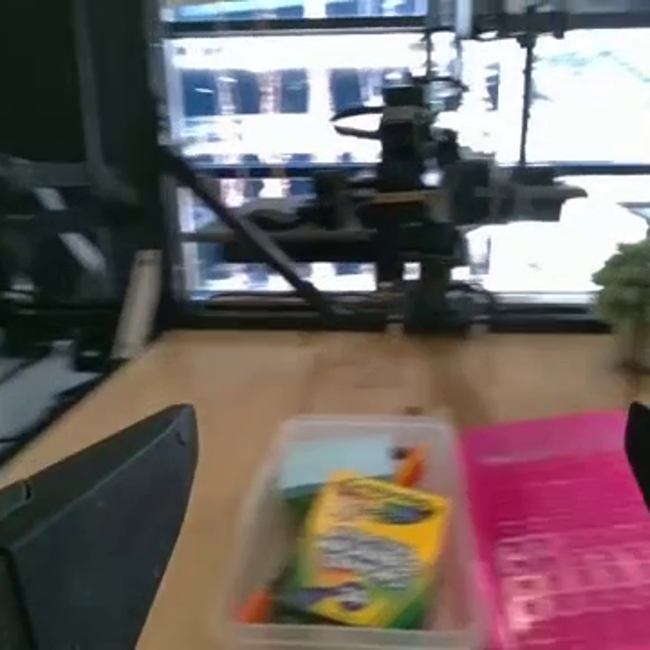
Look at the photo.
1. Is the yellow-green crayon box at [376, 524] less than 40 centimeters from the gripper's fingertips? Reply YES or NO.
YES.
